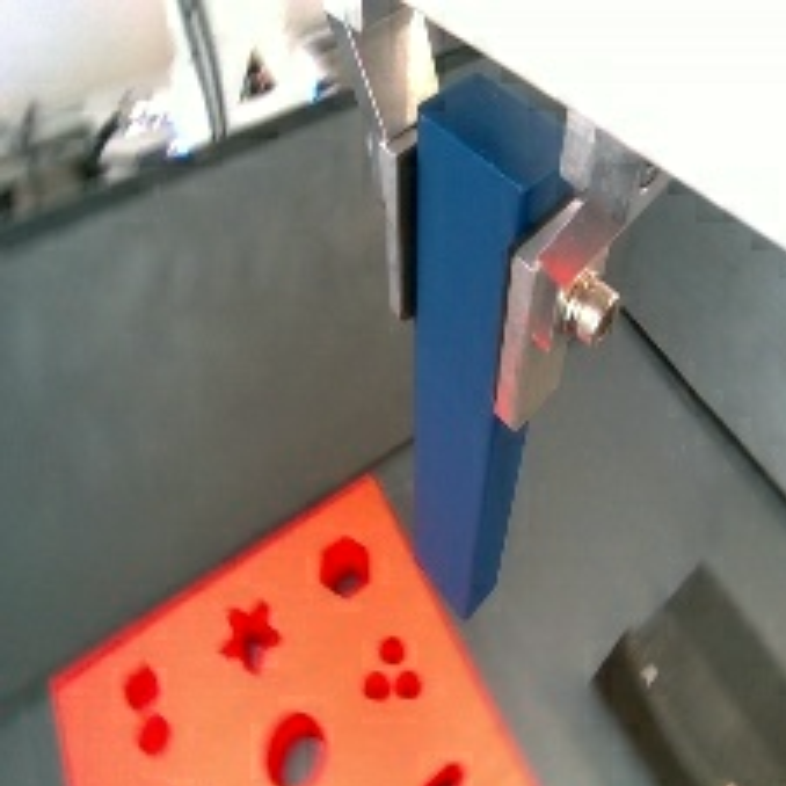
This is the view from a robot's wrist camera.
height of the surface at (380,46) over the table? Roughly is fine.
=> It's 342 mm up.
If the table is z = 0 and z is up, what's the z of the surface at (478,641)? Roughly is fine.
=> It's 0 mm up.
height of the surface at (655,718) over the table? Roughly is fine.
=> It's 50 mm up.
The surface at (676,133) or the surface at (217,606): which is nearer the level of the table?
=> The surface at (217,606) is lower.
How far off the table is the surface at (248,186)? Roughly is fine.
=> Its height is 153 mm.
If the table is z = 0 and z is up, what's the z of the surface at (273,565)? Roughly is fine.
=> It's 52 mm up.
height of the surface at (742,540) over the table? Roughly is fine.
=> It's 0 mm up.
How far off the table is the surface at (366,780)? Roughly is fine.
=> Its height is 50 mm.
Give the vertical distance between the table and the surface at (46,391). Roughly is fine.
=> It's 114 mm up.
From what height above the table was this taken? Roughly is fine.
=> It's 402 mm up.
